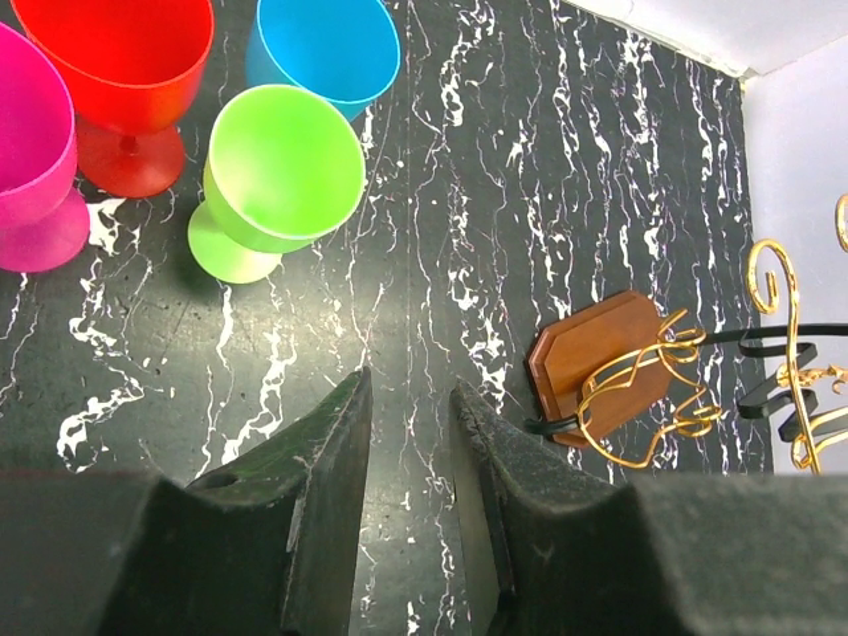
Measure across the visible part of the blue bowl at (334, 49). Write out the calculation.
True size ≈ 8.9 cm
Edge pixels: (247, 60), (399, 60)
Size in pixels = 399 - 247 = 152 px
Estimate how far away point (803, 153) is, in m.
0.763
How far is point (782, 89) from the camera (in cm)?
80.0
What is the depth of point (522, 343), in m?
0.541
